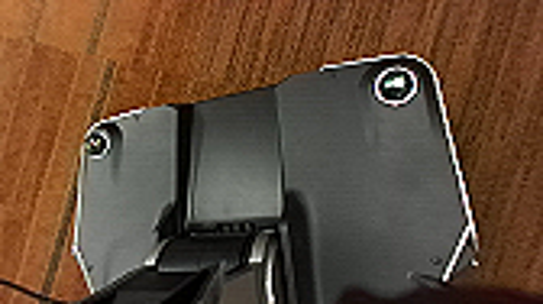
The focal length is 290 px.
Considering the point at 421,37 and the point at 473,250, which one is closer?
the point at 473,250

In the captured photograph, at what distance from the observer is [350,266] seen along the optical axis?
0.398 meters

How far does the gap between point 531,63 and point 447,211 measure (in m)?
0.449

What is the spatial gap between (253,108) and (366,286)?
322 millimetres

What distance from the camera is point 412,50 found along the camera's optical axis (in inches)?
26.39

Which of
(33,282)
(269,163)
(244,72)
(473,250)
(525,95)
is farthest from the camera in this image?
(33,282)

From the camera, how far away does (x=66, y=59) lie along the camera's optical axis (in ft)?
2.922

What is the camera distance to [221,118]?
0.518 metres

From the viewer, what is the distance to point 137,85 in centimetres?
87.4

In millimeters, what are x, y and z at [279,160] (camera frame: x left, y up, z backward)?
(-14, -13, -474)

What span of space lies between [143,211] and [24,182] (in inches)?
27.05

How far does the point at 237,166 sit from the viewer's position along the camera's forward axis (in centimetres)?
49.3

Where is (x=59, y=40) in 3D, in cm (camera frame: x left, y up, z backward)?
(64.6, 34.2, -89.4)

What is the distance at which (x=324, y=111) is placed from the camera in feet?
1.443

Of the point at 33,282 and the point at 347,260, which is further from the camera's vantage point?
the point at 33,282

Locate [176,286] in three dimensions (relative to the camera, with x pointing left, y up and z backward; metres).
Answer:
(0.099, -0.141, -0.305)

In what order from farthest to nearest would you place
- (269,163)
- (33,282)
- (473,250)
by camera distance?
1. (33,282)
2. (269,163)
3. (473,250)

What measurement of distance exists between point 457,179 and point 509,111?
34.7 centimetres

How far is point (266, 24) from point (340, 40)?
19.8cm

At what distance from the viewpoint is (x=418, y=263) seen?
382mm

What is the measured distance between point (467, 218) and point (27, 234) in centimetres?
115.6

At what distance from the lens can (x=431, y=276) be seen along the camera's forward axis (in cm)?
35.5

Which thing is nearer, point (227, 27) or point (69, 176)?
point (227, 27)
